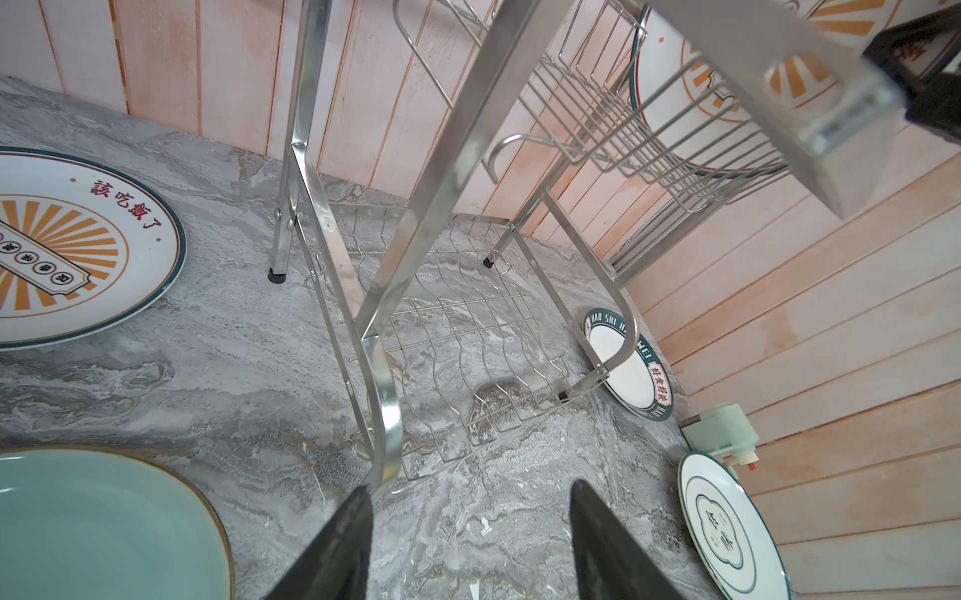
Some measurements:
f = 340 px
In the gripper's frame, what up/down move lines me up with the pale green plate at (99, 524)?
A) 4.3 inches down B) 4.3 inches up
A
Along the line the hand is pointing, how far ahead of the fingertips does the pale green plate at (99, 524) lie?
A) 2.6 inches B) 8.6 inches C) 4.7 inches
A
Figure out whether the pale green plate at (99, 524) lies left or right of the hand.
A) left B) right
A
